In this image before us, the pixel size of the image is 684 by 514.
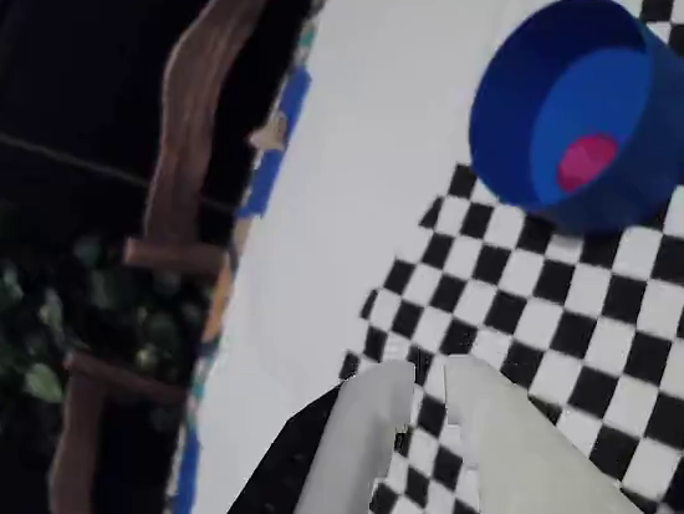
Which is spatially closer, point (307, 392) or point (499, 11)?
point (499, 11)

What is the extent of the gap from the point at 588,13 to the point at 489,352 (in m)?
0.160

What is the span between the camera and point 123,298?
3.204ft

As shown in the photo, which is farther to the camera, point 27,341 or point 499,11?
point 27,341

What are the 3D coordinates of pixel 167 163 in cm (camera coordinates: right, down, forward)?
(-16.7, -8.8, 62.3)

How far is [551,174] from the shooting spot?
0.986 ft

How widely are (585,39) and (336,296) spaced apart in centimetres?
22.0

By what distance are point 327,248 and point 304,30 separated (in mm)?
247

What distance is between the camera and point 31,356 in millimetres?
895

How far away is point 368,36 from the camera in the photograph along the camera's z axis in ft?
1.593

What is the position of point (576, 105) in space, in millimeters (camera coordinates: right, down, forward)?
(109, -71, 297)

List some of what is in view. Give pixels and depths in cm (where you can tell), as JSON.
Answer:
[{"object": "white tablecloth", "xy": [351, 189], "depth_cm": 44.6}, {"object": "ball", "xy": [588, 161]}, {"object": "box", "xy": [637, 52]}]

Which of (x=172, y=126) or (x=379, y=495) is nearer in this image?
(x=379, y=495)

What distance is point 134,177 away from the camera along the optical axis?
3.395ft

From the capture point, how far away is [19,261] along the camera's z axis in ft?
2.935

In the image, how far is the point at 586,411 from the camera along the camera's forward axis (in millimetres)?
249

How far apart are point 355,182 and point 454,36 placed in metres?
0.116

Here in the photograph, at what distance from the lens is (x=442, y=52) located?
40.0 centimetres
